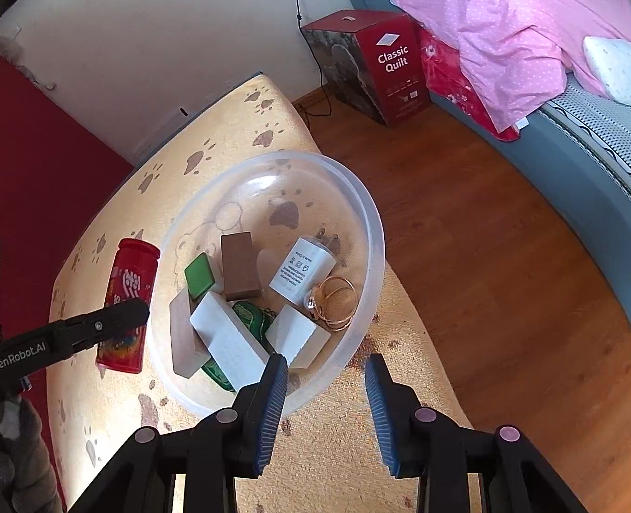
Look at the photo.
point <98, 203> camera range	99 centimeters.
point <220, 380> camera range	18 centimeters.
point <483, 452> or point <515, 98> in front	Point <483, 452>.
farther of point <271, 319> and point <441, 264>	Point <441, 264>.
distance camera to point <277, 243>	24 centimeters.
